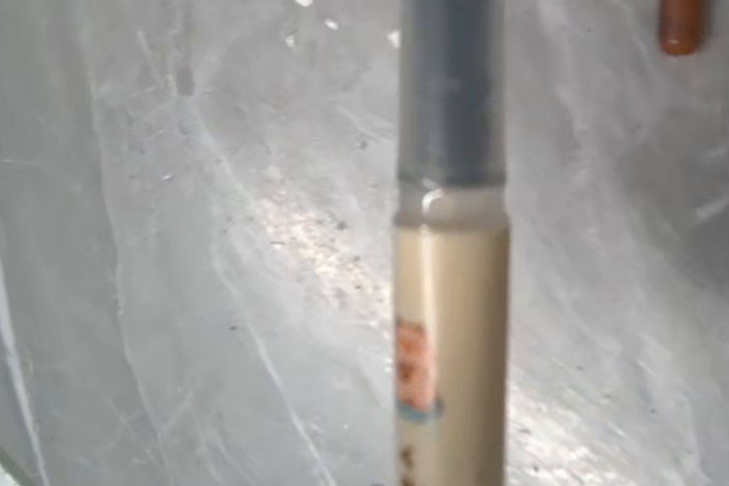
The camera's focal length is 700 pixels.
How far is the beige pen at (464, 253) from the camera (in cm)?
7.4
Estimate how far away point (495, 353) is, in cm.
6.9
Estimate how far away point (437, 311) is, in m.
0.068
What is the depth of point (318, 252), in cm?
20.3
